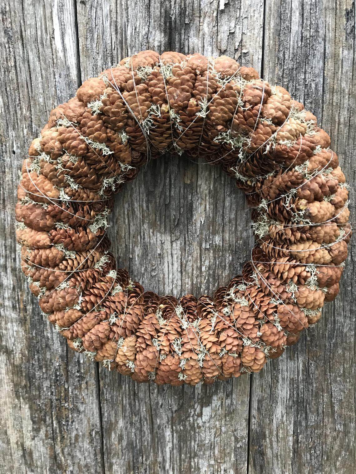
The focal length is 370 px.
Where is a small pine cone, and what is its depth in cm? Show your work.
Pixel: (84, 324)
Opposite edges: (65, 337), (105, 311)
Apparent span = sqrt((105 - 65)^2 + (337 - 311)^2) = 48 px
Real span: about 5.0 cm
Depth = focal length * real span / apparent span = 370 * 5.0 / 48 = 38.5 cm
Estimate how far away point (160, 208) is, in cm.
45.7
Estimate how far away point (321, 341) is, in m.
0.474
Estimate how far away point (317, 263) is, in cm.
38.4
